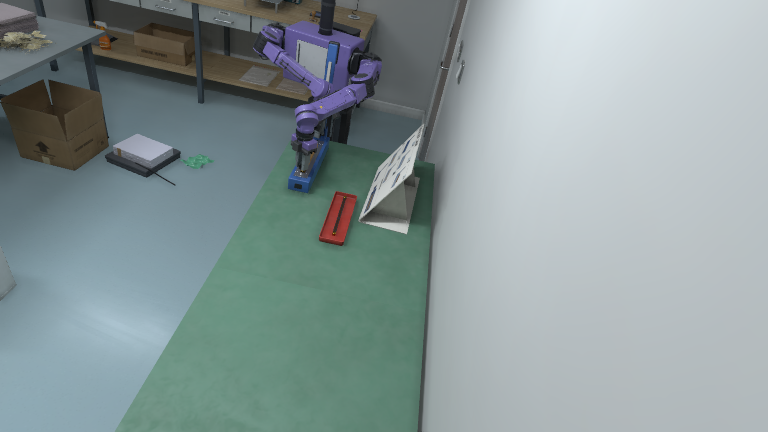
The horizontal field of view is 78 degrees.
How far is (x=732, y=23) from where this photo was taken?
0.355 meters

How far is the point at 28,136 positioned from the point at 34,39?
0.604 metres

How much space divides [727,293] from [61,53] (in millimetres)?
3257

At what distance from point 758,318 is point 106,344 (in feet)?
7.930

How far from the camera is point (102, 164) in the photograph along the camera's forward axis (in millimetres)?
3150

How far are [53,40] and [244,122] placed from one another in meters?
1.413

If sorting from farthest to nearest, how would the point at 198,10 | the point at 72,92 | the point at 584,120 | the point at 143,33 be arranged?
the point at 143,33 > the point at 198,10 > the point at 72,92 > the point at 584,120

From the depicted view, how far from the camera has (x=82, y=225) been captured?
2.683m

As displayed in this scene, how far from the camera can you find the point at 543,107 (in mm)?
783

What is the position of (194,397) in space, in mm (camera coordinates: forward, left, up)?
(1165, 462, -442)

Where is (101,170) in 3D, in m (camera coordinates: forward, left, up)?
(3.099, 1.832, 0.295)

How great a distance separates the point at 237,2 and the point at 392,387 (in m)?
3.335

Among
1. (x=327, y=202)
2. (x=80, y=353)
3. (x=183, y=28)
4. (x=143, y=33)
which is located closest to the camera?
(x=327, y=202)

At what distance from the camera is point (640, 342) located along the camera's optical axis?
38.2 cm

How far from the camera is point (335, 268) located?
1.604 meters

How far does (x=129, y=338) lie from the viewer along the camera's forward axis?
2.179 metres

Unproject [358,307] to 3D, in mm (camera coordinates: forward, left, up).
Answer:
(1487, 79, -285)

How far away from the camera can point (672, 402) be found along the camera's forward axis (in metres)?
0.331

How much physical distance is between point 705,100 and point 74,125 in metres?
3.374

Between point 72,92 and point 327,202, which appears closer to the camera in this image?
point 327,202

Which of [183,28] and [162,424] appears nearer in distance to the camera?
[162,424]

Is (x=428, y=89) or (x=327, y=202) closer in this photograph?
(x=327, y=202)

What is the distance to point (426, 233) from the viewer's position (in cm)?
184.4
